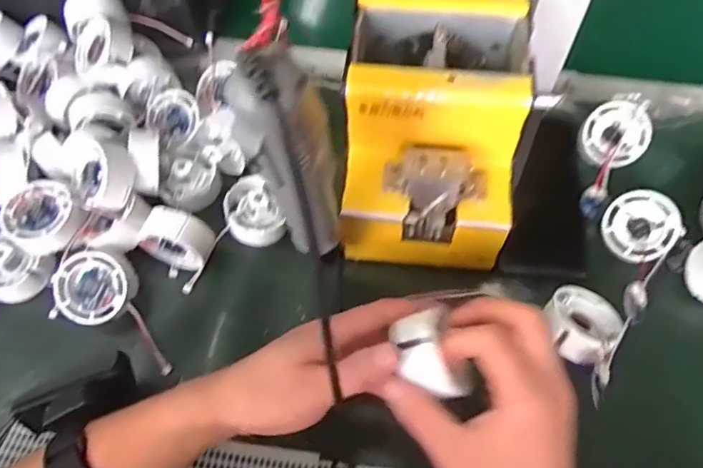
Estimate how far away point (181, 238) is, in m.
0.44
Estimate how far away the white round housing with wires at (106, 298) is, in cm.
43.0
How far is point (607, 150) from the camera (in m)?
0.48
